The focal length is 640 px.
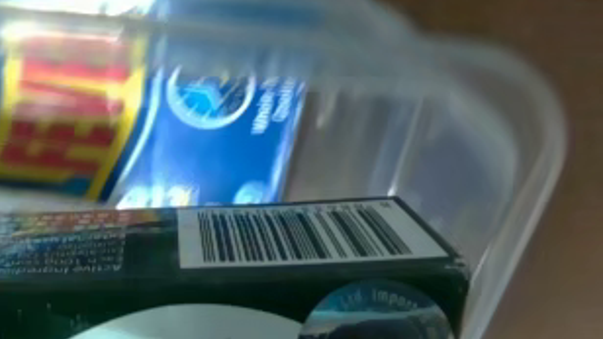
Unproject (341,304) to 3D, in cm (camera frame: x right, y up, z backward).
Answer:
(0.4, -1.4, -6.9)

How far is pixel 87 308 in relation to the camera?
6.4cm

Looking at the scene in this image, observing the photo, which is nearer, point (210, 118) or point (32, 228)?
point (32, 228)

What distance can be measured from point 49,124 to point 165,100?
0.099 feet

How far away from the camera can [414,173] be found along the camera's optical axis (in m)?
0.22

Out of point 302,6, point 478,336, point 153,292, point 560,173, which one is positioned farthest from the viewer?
point 478,336

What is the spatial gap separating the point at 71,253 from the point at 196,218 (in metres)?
0.02

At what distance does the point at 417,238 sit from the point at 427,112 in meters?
0.14

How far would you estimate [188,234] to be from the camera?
7.7cm

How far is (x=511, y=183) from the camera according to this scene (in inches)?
9.21

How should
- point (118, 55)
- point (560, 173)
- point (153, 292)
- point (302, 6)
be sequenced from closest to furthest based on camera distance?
1. point (153, 292)
2. point (118, 55)
3. point (302, 6)
4. point (560, 173)

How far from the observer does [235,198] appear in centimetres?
17.4

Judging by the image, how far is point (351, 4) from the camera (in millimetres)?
185

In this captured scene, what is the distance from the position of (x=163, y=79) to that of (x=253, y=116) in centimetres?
2.5

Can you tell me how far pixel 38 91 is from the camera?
14.9cm

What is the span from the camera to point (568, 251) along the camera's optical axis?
0.847 ft

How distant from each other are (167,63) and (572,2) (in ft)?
0.40

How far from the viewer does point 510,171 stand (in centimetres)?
23.1

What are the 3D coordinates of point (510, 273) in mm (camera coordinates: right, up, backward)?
(79, -40, -261)

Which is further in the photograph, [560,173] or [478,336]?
[478,336]

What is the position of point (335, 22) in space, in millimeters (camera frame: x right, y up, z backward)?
(9, 42, -187)

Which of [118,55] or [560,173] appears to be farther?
[560,173]

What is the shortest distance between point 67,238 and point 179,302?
0.72 inches
